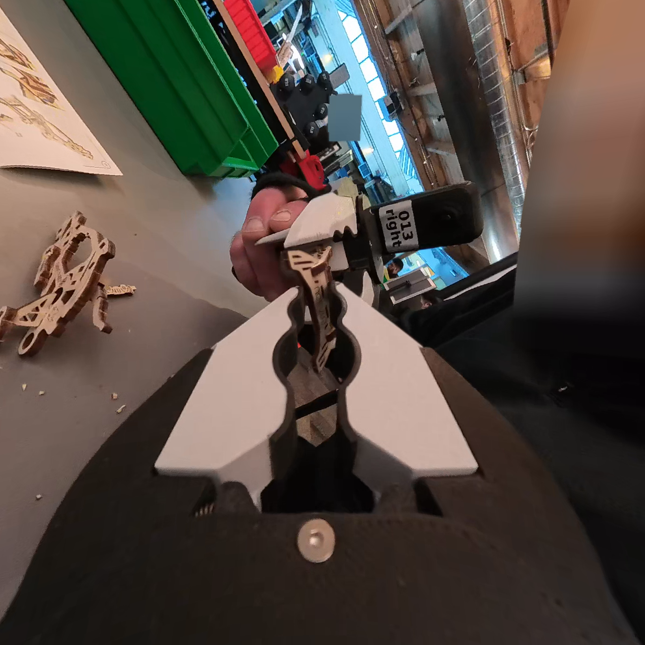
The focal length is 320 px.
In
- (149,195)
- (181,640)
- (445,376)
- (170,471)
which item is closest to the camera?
(181,640)

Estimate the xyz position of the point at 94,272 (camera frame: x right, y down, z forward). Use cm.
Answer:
(-10.3, -2.3, 14.1)

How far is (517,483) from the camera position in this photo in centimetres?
6.1

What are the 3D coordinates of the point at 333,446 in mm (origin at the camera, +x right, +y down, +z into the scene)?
(10, 120, 310)

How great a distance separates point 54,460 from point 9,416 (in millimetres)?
25

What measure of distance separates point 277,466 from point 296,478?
0.242 metres

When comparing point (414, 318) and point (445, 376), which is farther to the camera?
point (414, 318)

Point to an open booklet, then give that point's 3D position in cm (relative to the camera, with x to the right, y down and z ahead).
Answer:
[1, 85], at (-19.9, -14.7, 19.2)

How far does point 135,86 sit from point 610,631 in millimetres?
500

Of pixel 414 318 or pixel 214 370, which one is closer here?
pixel 214 370

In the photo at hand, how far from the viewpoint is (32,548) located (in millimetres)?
116

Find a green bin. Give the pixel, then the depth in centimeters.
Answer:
(169, 64), 33.7 centimeters

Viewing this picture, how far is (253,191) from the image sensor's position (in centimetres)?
22.2

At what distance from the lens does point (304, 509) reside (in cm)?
25.2

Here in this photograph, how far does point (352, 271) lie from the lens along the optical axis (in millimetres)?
250

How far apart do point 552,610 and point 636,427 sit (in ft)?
0.737

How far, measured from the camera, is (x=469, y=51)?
11.119 ft

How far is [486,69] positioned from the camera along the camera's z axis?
317.7 cm

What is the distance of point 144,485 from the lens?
0.197 feet
